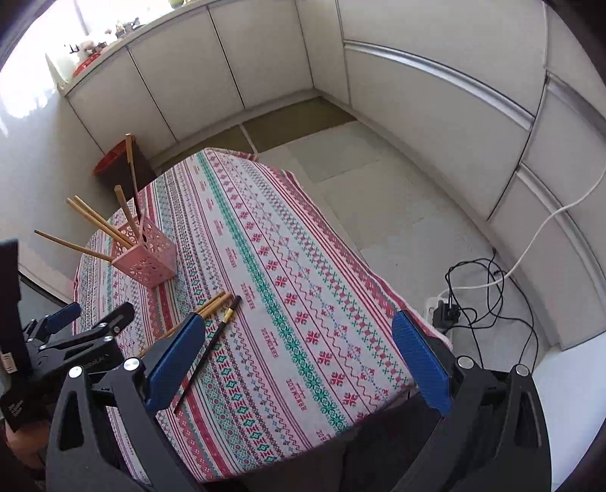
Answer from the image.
What depth does the camera see the black chopstick @ (212,340) at?
Options: 0.143 meters | 0.273 meters | 0.521 meters
-> 0.273 meters
Work out how far the spot at pixel (264,73) is from the camera's viewpoint.
Options: 0.920 meters | 0.553 meters
-> 0.920 meters
What depth would a depth sensor at the camera report for the spot at pixel (289,321)?
Options: 0.078 meters | 0.273 meters | 0.512 meters | 0.146 meters
-> 0.273 meters
Quick one: the spot at pixel (362,220) or the spot at pixel (352,273), which is farther out from the camera?
Options: the spot at pixel (352,273) | the spot at pixel (362,220)
-> the spot at pixel (362,220)
Find the real distance, not the image one, between the black chopstick @ (212,340) and the spot at pixel (233,256).
Options: 0.075 meters | 0.128 meters | 0.043 meters
-> 0.128 meters
